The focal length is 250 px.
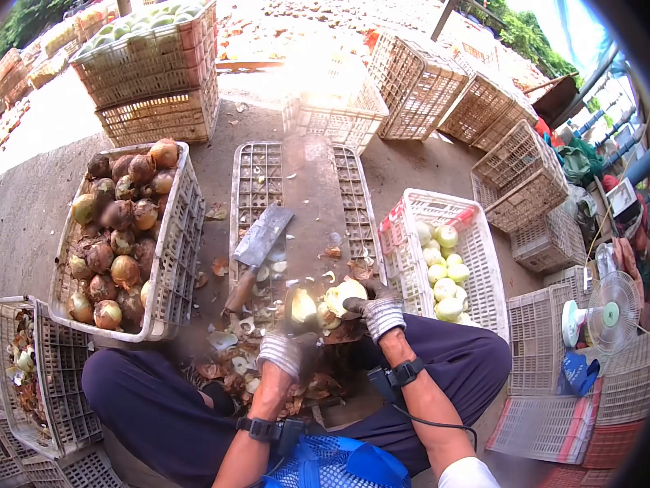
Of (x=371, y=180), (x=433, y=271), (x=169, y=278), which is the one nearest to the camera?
(x=169, y=278)

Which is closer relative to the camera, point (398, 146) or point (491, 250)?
point (491, 250)

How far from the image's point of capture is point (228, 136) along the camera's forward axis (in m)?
0.956

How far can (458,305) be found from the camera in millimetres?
699

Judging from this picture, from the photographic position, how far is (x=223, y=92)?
3.405 ft

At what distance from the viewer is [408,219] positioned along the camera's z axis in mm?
663

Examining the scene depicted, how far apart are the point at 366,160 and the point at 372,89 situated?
332mm

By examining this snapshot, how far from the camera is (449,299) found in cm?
70.3

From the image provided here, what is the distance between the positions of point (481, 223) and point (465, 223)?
0.251ft

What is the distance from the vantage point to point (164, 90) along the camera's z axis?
0.627 metres

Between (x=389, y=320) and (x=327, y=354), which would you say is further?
(x=327, y=354)

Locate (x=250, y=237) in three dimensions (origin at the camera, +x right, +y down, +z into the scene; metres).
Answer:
(-0.158, -0.015, 0.520)

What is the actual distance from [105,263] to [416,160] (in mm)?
1330

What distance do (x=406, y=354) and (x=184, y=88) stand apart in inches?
39.31

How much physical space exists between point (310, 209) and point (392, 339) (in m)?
0.331

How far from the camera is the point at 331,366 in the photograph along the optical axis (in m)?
0.694

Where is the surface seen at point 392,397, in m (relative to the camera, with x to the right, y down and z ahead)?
(0.127, 0.268, 0.372)

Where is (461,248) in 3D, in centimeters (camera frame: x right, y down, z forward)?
(53.2, 1.1, 86.8)

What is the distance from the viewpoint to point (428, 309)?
56.2 cm

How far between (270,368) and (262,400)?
0.054 m

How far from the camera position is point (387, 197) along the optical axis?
3.383 ft

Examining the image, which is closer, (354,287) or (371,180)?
(354,287)

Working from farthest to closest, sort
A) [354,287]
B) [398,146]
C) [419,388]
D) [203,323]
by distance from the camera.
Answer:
[398,146]
[203,323]
[354,287]
[419,388]
